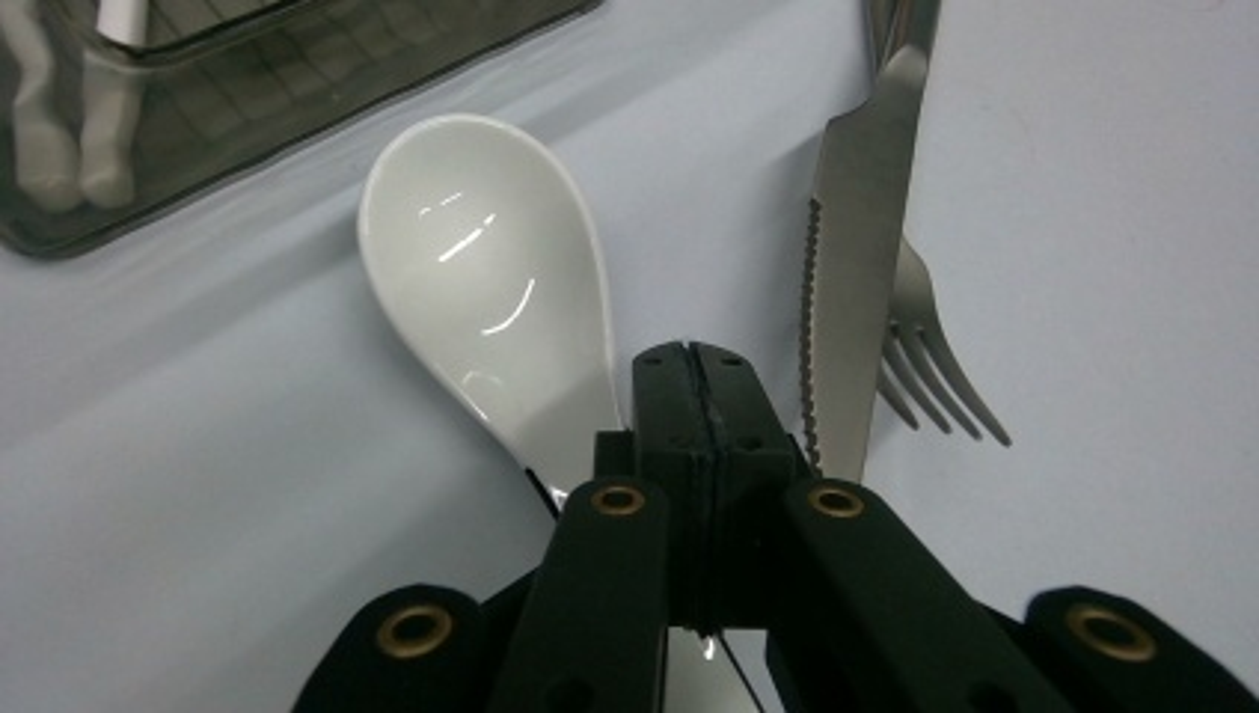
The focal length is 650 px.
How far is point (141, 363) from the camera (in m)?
0.119
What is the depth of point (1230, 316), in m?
0.153
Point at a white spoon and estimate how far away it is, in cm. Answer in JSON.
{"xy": [488, 274], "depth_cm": 13.0}
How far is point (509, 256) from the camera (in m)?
0.131
